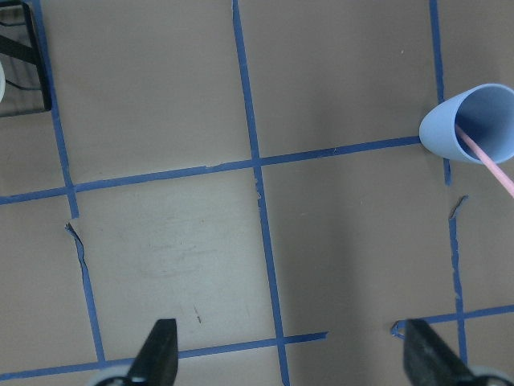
gripper move toward the pink chopstick at pixel (502,177) (centimetres; count right and up and forward as positive): [21.9, 5.3, 19.9]
